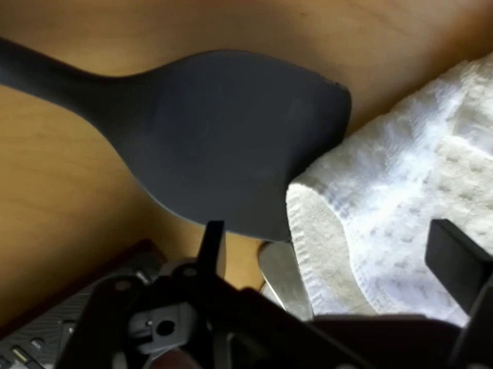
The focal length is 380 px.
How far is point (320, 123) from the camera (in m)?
0.197
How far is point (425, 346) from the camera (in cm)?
8.6
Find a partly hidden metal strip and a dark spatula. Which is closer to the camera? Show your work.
Partly hidden metal strip: at (284, 271), depth ~ 22.3 cm
Dark spatula: at (228, 138), depth ~ 16.9 cm
Depths: 16.9 < 22.3
Closer: dark spatula
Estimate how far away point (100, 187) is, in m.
0.185
